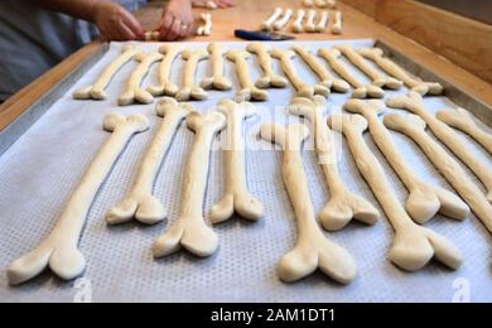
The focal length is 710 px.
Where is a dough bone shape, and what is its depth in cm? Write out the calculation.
Pixel: (77, 210)
Edges: (17, 284), (133, 115)
Apparent size = √((133 - 17)² + (284 - 115)²) = 205 px
Actual size ≈ 16.0 cm
Depth = focal length · actual size / apparent size = 710 · 16.0 / 205 = 55.4 cm
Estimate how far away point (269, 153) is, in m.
0.661
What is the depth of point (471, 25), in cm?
82.9
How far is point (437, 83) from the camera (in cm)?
78.4
